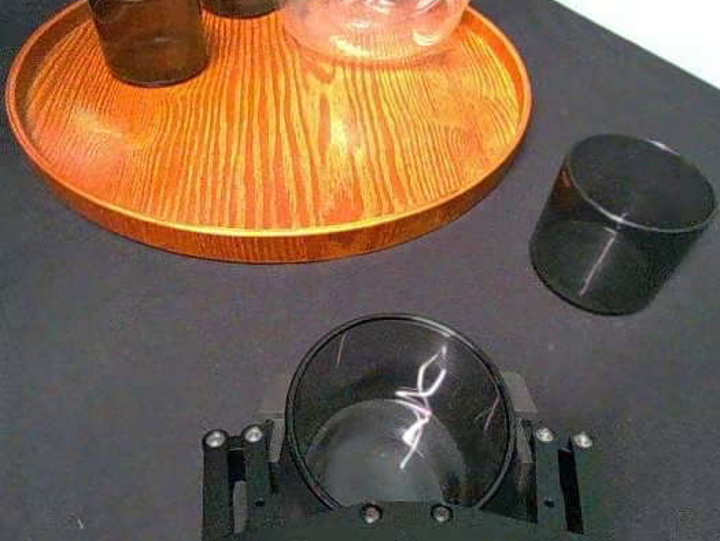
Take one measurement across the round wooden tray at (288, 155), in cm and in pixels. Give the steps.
Real span ≈ 27.7 cm
Edges: (12, 127), (520, 140)
Apparent span = √((520 − 12)² + (140 − 127)²) = 508 px
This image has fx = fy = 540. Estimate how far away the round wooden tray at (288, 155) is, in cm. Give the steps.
Distance = focal length × real span / apparent span = 540 × 27.7 / 508 = 29.4 cm
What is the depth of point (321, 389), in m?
0.180
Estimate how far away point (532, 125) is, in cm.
35.3
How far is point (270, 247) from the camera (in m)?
0.248
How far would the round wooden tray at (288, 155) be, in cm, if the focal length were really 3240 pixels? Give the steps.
Distance = focal length × real span / apparent span = 3240 × 27.7 / 508 = 176.7 cm
